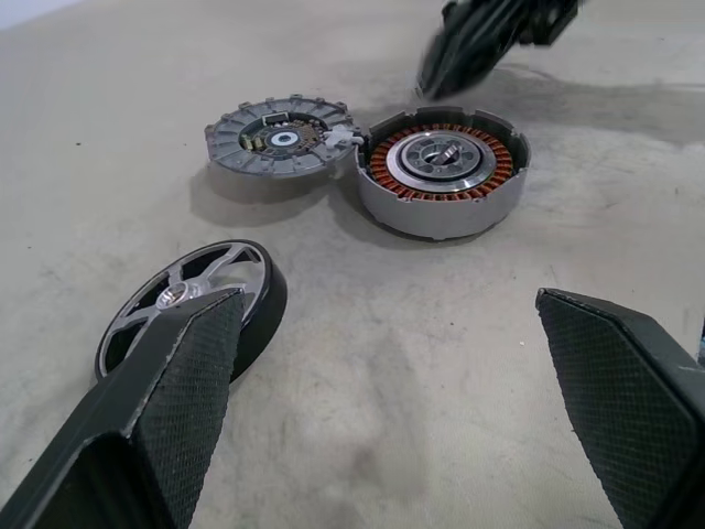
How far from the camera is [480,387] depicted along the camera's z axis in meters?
0.17

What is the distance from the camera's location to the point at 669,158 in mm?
254

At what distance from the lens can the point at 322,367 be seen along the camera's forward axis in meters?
0.18

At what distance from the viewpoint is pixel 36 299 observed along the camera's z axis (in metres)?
0.23

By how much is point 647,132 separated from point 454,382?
22.4cm

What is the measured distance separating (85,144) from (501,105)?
320 millimetres

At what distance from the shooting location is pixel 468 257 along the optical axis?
216 mm

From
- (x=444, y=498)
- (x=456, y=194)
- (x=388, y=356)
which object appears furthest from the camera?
(x=456, y=194)

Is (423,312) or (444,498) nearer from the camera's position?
(444,498)

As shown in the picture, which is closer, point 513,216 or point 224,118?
point 513,216

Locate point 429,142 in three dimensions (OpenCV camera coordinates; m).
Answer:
(0.044, -0.072, 0.249)

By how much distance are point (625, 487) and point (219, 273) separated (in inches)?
6.29

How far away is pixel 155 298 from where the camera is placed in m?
0.20

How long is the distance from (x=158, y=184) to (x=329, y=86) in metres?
0.16

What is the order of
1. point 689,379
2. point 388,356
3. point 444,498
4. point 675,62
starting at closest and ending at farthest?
point 689,379 → point 444,498 → point 388,356 → point 675,62

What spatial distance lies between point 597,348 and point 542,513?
0.284 feet

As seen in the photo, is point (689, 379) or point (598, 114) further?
point (598, 114)

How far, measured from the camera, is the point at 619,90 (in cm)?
31.3

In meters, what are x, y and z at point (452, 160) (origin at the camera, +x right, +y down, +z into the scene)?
(0.054, -0.058, 0.236)

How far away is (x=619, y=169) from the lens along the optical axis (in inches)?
9.94

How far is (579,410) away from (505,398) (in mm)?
83

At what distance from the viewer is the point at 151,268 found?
0.24 m

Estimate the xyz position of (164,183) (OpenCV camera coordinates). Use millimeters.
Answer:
(-127, -57, 292)
